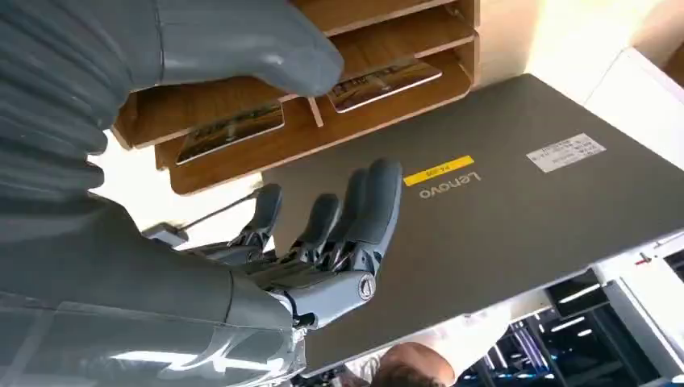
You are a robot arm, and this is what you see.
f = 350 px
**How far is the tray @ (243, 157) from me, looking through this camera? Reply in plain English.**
I'd say 8.3 inches.

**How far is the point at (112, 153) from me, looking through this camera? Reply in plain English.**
I'd say 13.4 inches.

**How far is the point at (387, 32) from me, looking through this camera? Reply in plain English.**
I'd say 8.2 inches.

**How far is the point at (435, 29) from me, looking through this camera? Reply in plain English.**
I'd say 8.0 inches.

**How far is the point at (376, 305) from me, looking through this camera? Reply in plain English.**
I'd say 10.5 inches.

